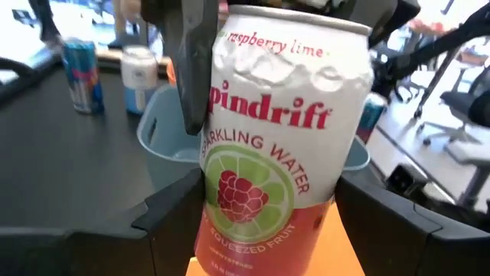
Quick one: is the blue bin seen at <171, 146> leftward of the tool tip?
yep
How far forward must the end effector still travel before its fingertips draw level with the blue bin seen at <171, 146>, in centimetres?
Approximately 27.4 centimetres.
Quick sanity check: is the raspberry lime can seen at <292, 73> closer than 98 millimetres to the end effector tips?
yep
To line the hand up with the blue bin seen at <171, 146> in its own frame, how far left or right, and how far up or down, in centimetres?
13.4 centimetres left, then 8.9 centimetres down.
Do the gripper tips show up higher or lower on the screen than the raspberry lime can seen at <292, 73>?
Lower.
